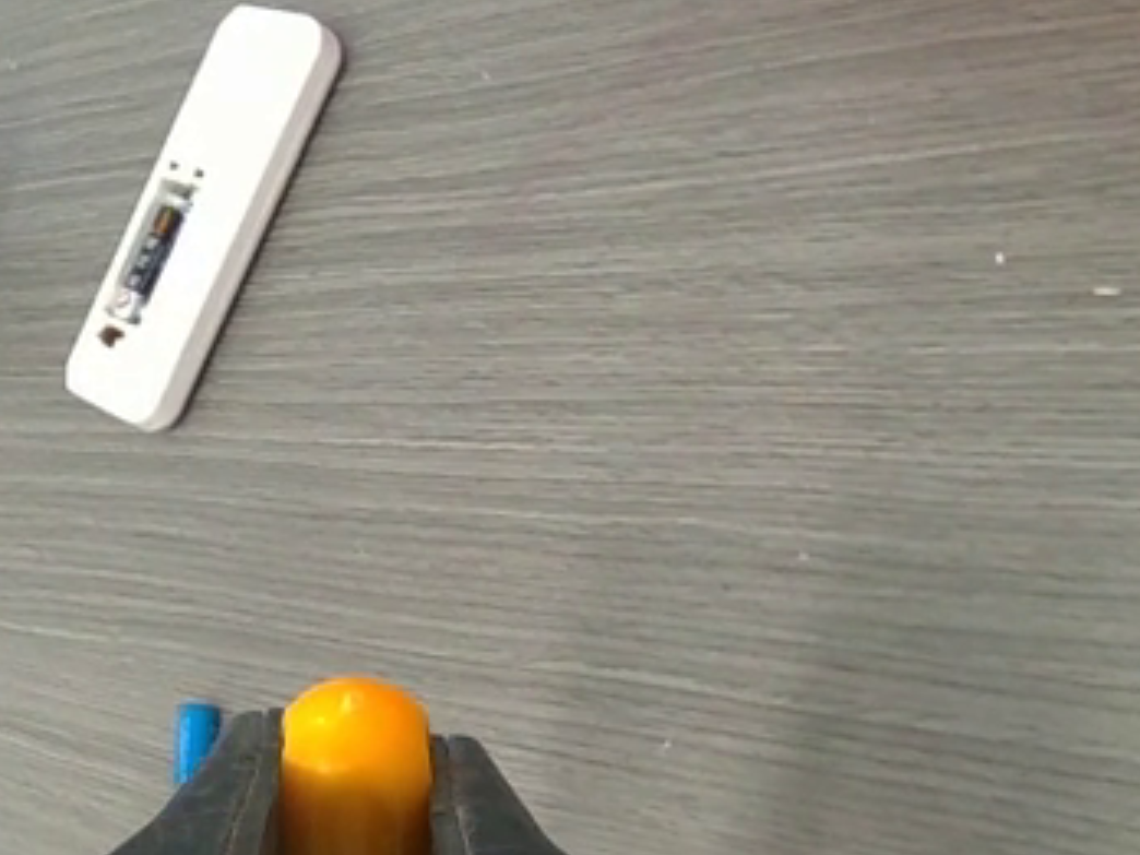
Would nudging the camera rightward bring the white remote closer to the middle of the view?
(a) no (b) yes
a
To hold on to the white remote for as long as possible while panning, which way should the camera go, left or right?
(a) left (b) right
a
